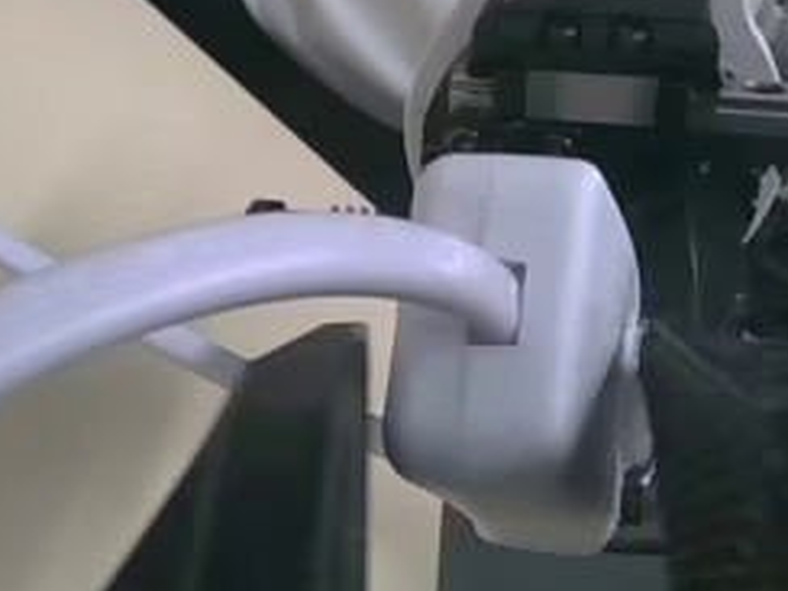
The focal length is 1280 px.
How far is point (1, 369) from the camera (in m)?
0.070
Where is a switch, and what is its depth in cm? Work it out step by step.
Location: (524, 343)
Endpoints: (498, 542), (553, 159)
Apparent span = √((553 − 498)² + (542 − 159)²) = 387 px
Actual span ≈ 3.2 cm
Depth = focal length × actual span ÷ apparent span = 1280 × 3.2 ÷ 387 = 10.6 cm
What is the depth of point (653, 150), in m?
0.192
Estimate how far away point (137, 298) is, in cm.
7.6
